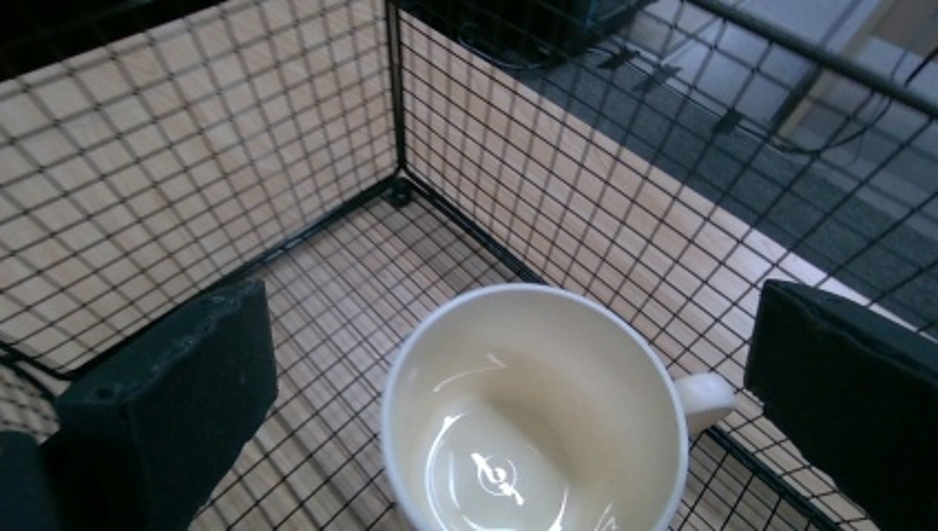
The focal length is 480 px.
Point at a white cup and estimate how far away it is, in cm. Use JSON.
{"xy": [538, 414], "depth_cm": 17.6}
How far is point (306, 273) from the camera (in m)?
0.260
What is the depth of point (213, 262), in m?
0.258
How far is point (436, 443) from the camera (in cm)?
17.2
